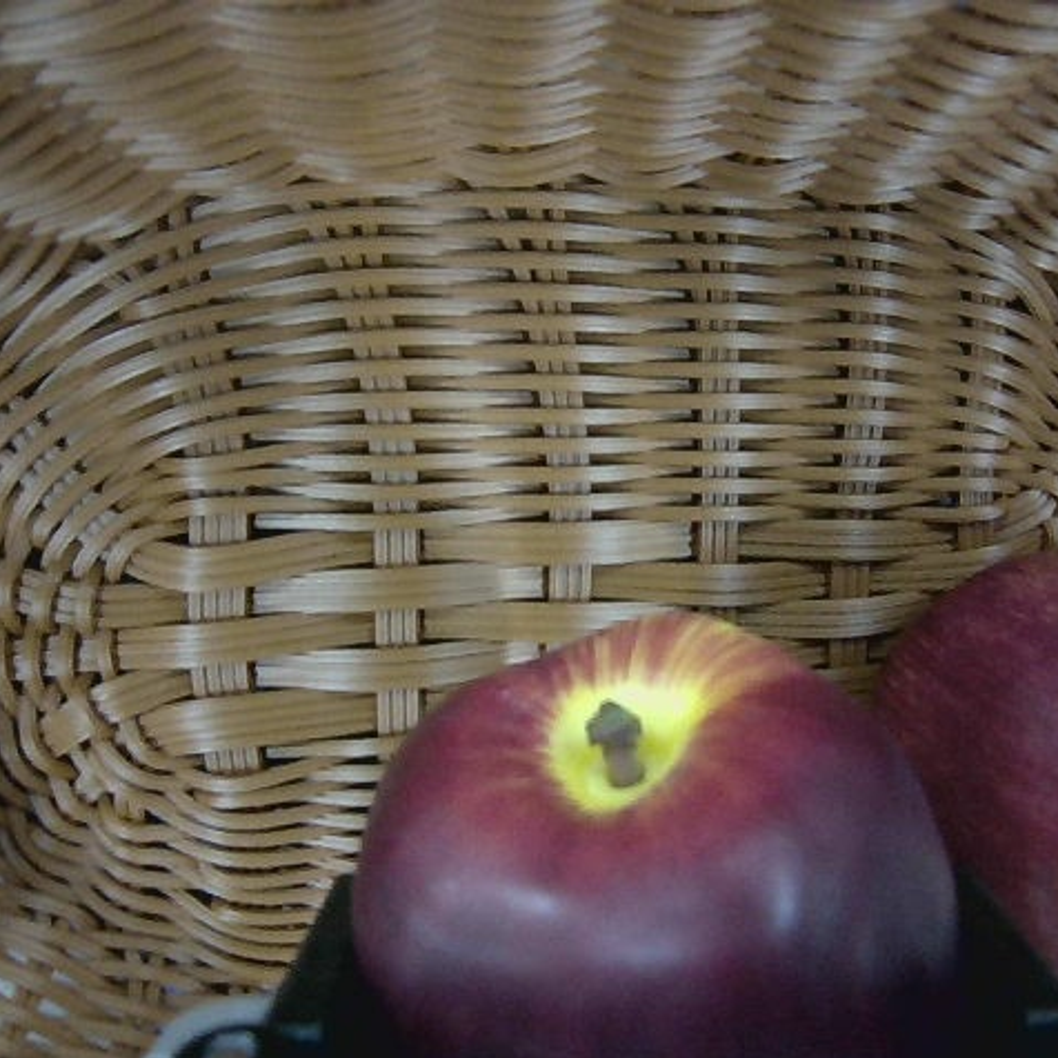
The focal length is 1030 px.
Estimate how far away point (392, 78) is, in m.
0.162
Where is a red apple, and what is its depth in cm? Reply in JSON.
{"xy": [707, 883], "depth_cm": 11.4}
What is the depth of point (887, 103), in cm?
17.8
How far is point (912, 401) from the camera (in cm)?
22.0
